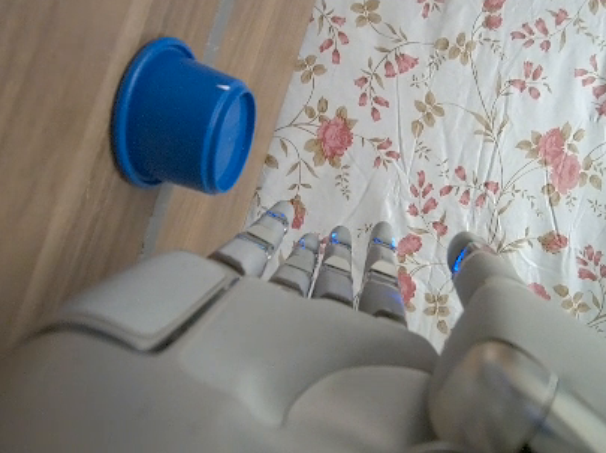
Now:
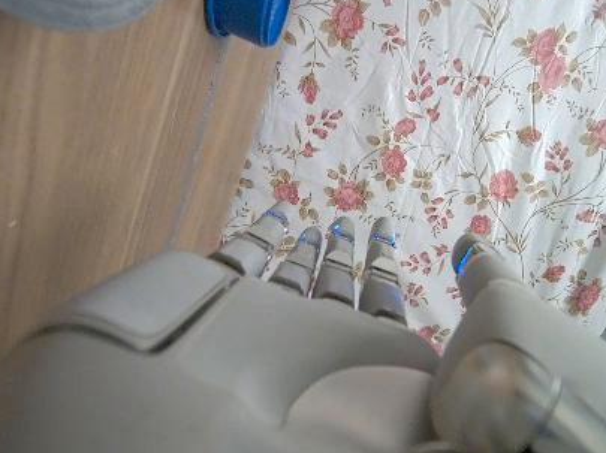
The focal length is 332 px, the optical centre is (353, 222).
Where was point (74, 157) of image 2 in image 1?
out of view
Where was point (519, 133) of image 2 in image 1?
[542, 240]
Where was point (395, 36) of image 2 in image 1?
[388, 150]
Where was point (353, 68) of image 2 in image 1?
[344, 186]
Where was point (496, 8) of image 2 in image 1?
[493, 113]
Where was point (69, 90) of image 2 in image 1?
out of view
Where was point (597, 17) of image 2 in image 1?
[602, 113]
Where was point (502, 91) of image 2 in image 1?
[514, 196]
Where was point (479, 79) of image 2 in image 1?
[487, 186]
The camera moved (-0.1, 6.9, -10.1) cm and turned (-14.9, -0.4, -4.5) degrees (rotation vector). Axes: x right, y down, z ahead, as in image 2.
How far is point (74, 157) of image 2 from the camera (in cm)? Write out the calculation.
Same point in image 1: out of view, so can't triangulate
Depth by eye ≈ 17.5 cm
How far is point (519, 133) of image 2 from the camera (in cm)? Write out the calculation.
Same point in image 1: (542, 240)
Lens distortion: small, but non-square pixels can throw off triangulation
Depth by eye ≈ 64.3 cm
